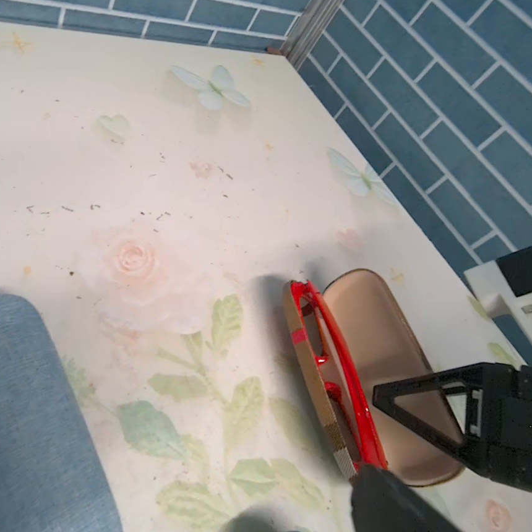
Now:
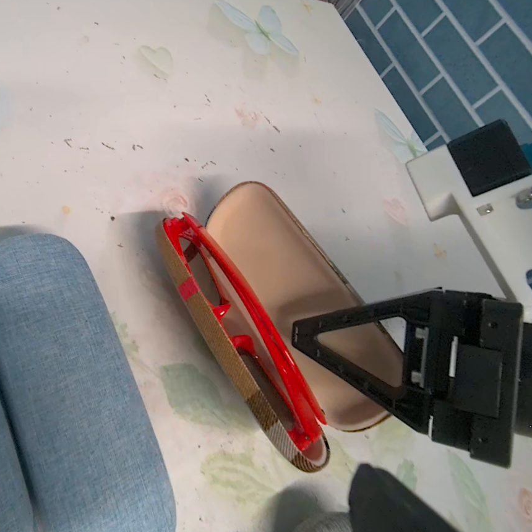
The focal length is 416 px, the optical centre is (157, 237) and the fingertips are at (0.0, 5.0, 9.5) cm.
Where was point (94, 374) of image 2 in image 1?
[44, 416]
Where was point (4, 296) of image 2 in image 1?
out of view
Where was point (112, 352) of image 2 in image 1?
[62, 395]
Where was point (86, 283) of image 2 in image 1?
[39, 335]
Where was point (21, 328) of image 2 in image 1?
out of view
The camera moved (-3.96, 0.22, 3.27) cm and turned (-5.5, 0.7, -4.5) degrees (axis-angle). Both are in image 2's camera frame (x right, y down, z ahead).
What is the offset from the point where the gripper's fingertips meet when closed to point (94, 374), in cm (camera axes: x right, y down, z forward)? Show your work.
Match in image 1: (44, 416)
Lens distortion: small
Corrected for the turn = (44, 416) rotated by (5.5, -0.7, 4.5) degrees = (31, 362)
Parallax in x = 31 − 94 = -63 px
Pixels from centre = 31 − 157 = -126 px
Depth = (focal length × move right − pixels from centre × move ahead) / parallax = (416 × (-3.96) − (-126) × 3.27) / (-63) = (-1647.36 − (-412.02)) / (-63) = -1235.34 / (-63) = 19.6 cm
Right of the camera ≈ -2.9 cm
Down from the camera ≈ 6.0 cm
From the fingertips = (right, down, depth) − fingertips = (-2.9, 6.0, 19.6) − (0.0, 5.0, 9.5) = (-2.9, 1.0, 10.1) cm
Is that point where the fingertips would close? no
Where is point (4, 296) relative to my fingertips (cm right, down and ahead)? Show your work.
Match in image 1: out of view, so can't triangulate
Depth by eye ≈ 20.1 cm
Right of the camera ≈ -7.4 cm
Down from the camera ≈ 2.6 cm
From the fingertips = (right, down, depth) − fingertips = (-7.4, 2.6, 20.1) − (0.0, 5.0, 9.5) = (-7.4, -2.4, 10.6) cm
Is that point where the fingertips would close? no
